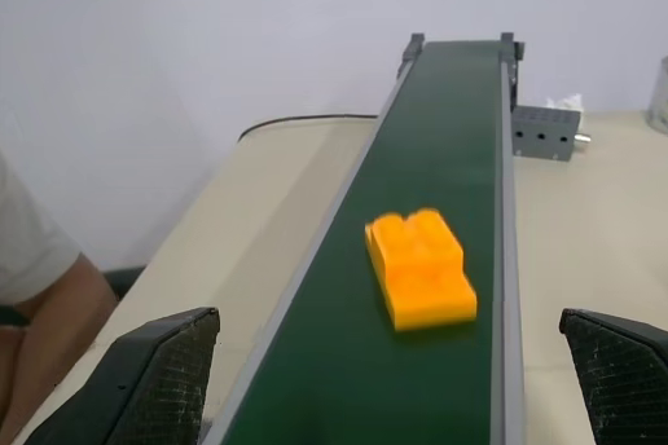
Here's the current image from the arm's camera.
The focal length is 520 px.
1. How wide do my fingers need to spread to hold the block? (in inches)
I'd put it at 1.3 inches.
